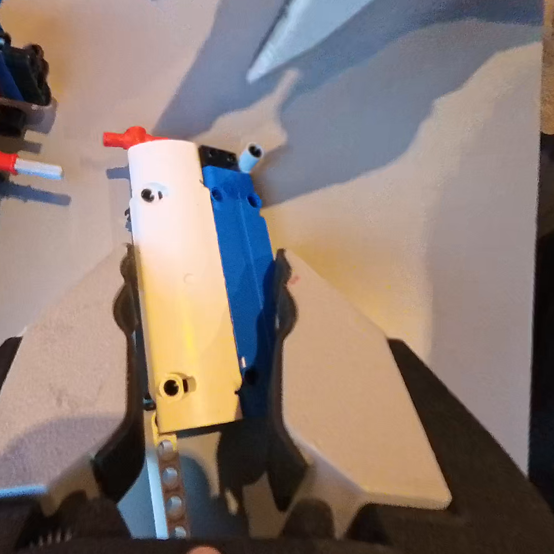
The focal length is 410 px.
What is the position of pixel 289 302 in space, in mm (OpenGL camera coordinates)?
(2, -7, -107)

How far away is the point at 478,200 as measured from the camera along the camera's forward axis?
193mm

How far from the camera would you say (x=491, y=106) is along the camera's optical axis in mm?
210

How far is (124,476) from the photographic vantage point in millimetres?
69

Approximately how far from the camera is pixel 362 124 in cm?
19.0

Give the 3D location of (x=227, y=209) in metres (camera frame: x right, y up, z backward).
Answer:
(-0.019, 0.024, -0.145)

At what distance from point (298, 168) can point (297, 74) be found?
4.7 cm

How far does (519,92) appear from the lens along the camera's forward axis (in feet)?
0.71

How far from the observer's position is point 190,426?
0.368 feet

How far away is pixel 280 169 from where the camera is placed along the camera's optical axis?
0.569ft

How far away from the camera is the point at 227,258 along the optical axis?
0.14m

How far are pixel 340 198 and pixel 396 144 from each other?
38 millimetres
